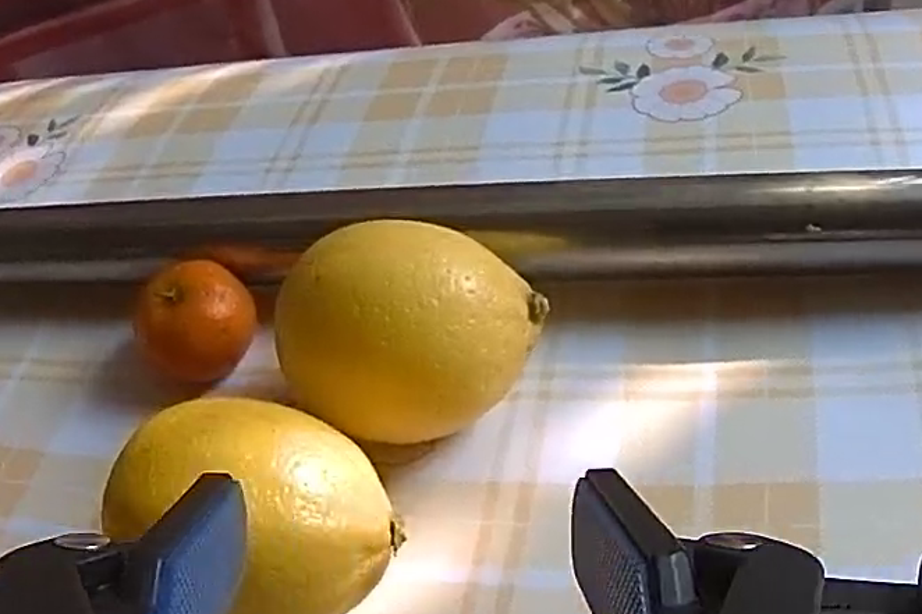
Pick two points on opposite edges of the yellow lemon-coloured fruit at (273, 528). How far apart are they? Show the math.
True size ≈ 5.7 cm
Edge pixels: (152, 417), (356, 603)
Size in the image = √((356 - 152)² + (603 - 417)²) = 276 px
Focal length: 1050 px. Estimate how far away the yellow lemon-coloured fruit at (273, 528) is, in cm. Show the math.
Distance = focal length · true size / size in the image = 1050 · 5.7 / 276 = 21.7 cm
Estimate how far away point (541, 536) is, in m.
0.23
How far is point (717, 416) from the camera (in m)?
0.24
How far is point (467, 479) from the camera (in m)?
0.25
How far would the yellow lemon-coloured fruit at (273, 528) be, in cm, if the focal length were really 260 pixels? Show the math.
Distance = focal length · true size / size in the image = 260 · 5.7 / 276 = 5.4 cm
